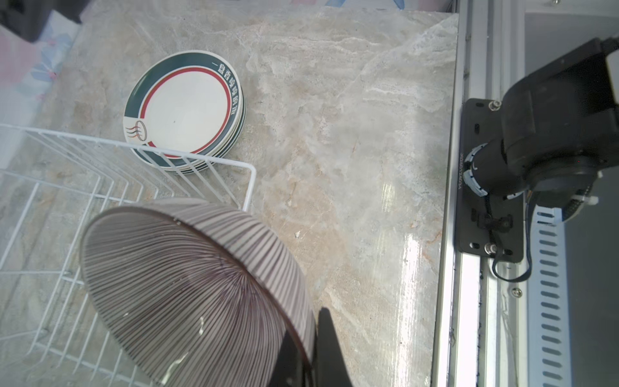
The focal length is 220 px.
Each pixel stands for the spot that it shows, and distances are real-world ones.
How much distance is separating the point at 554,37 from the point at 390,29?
0.234 meters

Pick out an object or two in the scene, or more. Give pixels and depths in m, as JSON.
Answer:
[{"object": "purple-striped bowl", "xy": [187, 288], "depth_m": 0.133}]

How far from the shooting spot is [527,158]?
0.564 feet

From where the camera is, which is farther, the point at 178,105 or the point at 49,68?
the point at 49,68

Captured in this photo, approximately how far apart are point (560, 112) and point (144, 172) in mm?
481

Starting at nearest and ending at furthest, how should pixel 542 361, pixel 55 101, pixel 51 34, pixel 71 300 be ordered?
pixel 542 361
pixel 71 300
pixel 55 101
pixel 51 34

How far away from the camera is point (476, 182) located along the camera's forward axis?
265 millimetres

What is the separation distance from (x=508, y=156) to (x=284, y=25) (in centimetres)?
38.0

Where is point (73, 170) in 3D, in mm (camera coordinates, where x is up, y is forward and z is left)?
(45, 364, 388)

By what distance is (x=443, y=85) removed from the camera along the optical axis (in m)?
0.320

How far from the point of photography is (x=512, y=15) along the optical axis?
331mm

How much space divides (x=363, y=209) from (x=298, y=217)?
8.9 centimetres

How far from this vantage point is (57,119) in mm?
393

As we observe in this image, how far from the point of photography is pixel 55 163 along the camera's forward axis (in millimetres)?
371

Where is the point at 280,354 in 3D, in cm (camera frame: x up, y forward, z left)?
(-4.7, 7.0, 0.7)

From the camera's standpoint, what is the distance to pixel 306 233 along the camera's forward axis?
29.6 centimetres

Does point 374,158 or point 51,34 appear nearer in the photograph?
point 374,158

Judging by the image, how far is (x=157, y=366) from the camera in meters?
0.120
